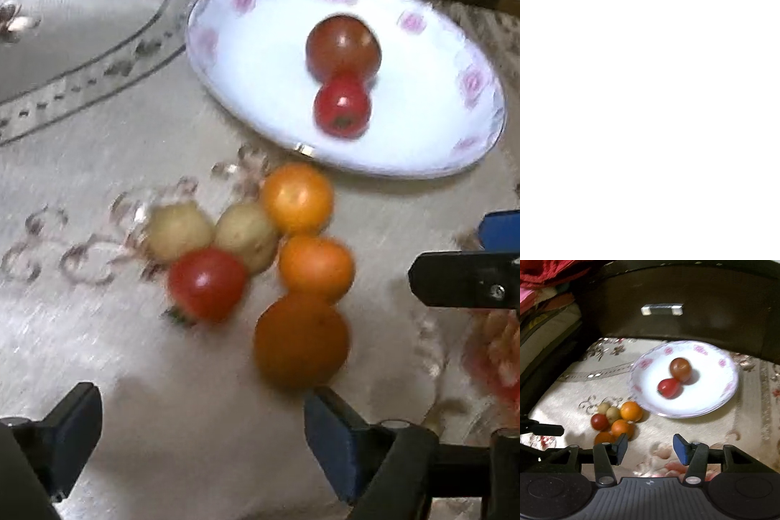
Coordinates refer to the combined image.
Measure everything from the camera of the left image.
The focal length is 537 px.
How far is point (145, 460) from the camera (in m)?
0.18
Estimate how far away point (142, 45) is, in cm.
29.7
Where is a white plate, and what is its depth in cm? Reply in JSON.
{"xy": [474, 89], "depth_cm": 27.4}
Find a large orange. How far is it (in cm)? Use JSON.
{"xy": [300, 341], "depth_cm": 18.6}
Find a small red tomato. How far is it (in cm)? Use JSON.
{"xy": [342, 108], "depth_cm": 24.7}
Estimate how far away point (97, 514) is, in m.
0.17
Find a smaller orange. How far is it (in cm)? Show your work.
Location: (317, 267)
Edges: (279, 256), (354, 276)
Apparent size = √((354 − 279)² + (276 − 256)²) = 78 px
Actual size ≈ 3.1 cm
Distance = focal length × actual size ÷ apparent size = 537 × 3.1 ÷ 78 = 21.3 cm
